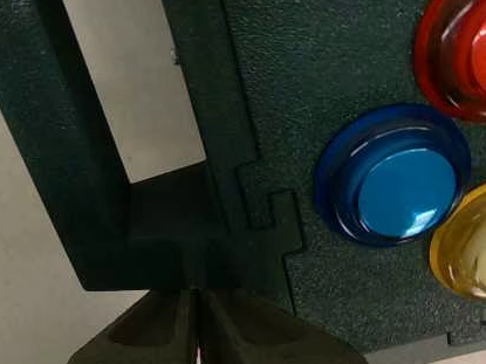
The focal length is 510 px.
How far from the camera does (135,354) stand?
3.22 inches

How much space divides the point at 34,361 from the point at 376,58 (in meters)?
0.21

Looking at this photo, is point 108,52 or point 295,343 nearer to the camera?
point 295,343

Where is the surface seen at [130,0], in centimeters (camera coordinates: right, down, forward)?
(-3.9, -6.3, 17.5)

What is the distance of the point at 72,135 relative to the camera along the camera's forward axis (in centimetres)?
9.4

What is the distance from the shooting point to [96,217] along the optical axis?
102mm

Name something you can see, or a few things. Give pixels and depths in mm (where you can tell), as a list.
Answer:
- dark teal end handle (64, 148): 94 mm
- blue button (394, 180)

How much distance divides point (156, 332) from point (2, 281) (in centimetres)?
15.2

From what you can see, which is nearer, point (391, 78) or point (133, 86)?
point (391, 78)

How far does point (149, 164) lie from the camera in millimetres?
200

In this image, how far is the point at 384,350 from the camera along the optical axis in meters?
0.14

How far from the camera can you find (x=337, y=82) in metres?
0.11

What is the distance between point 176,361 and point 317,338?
2.6 centimetres

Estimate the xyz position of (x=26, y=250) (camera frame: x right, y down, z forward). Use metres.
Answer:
(-0.094, 0.030, 0.208)

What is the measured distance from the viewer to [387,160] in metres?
0.11

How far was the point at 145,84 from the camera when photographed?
0.615ft

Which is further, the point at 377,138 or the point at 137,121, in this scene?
the point at 137,121

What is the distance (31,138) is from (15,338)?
171 millimetres
